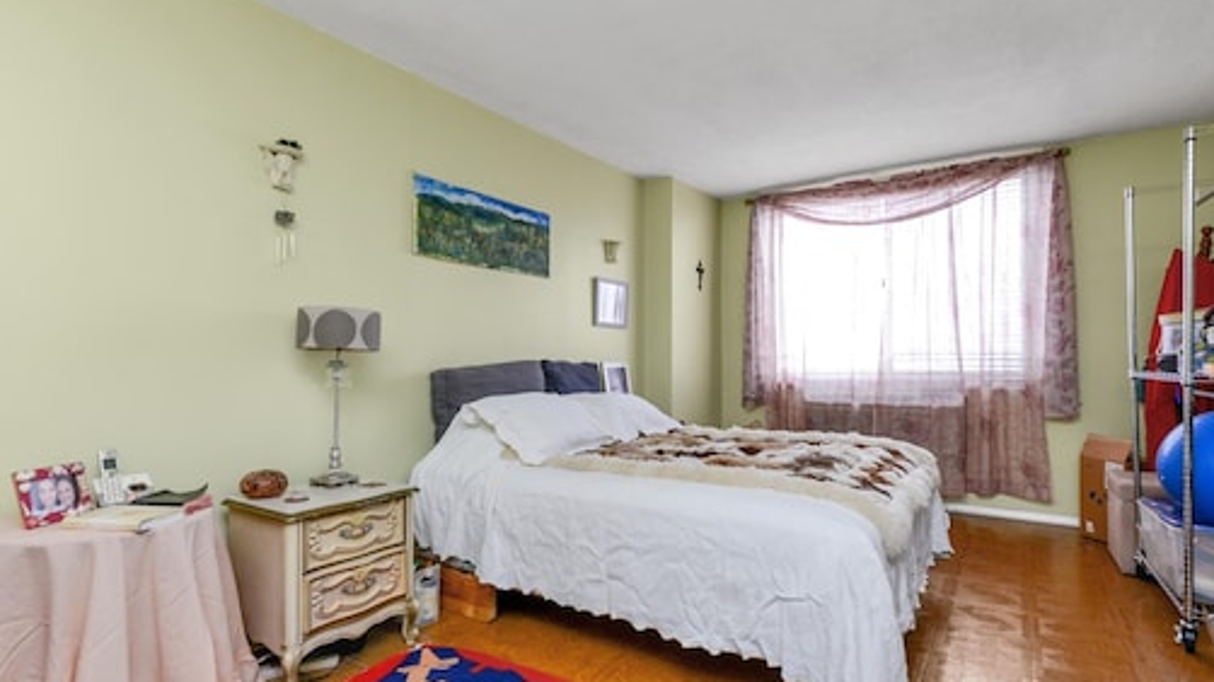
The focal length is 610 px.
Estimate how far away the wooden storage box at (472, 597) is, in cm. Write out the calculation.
Edges: (442, 564), (493, 620)
Physical span ≈ 33.2 cm
Apparent span = √((493 - 442)² + (620 - 564)²) = 76 px
Distance = focal length × physical span / apparent span = 610 × 33.2 / 76 = 266.5 cm
